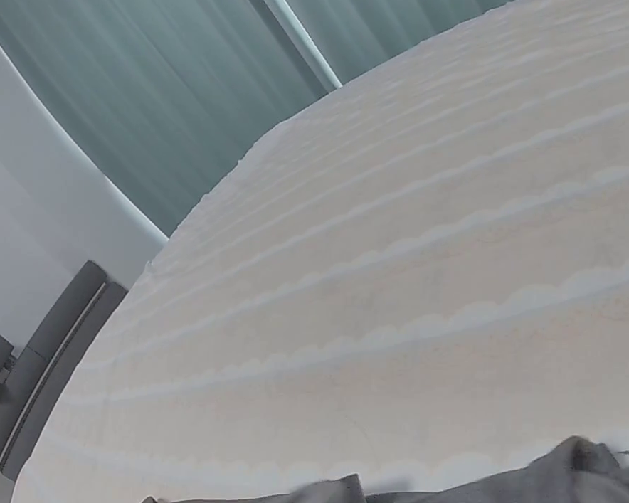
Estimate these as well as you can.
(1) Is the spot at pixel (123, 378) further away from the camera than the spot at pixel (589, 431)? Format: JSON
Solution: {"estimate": true}
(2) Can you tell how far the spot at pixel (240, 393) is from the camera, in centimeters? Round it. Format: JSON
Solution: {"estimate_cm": 25}
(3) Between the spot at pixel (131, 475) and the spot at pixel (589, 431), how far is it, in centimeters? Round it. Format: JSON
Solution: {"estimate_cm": 34}
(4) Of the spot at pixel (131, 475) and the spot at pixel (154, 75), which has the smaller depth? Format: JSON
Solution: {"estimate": "spot at pixel (131, 475)"}
